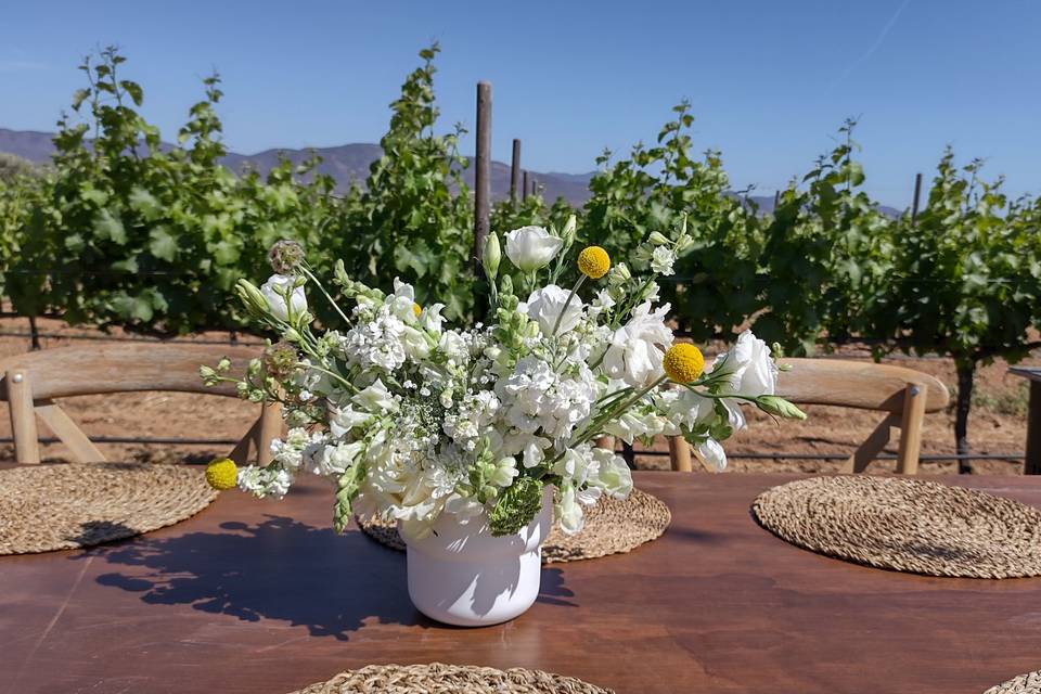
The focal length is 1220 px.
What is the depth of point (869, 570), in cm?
130.9
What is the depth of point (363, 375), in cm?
108.5
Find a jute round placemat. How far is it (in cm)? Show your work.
Location: (585, 543)
Opposite edges: (361, 530), (671, 519)
Apparent span = √((671 − 361)² + (530 − 519)²) = 310 px
Physical span ≈ 35.3 cm
Depth = focal length × physical span ÷ apparent span = 1220 × 35.3 ÷ 310 = 138.9 cm
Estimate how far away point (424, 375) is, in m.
1.067
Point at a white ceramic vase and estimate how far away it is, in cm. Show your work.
Location: (477, 569)
Opposite edges: (409, 590), (541, 549)
Apparent span = √((541 − 409)² + (590 − 549)²) = 138 px
Physical span ≈ 12.9 cm
Depth = focal length × physical span ÷ apparent span = 1220 × 12.9 ÷ 138 = 114.0 cm
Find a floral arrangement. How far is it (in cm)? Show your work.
Location: (488, 387)
Opposite edges: (210, 383), (774, 365)
Apparent span = √((774 − 210)² + (383 − 365)²) = 564 px
Physical span ≈ 48.9 cm
Depth = focal length × physical span ÷ apparent span = 1220 × 48.9 ÷ 564 = 105.8 cm
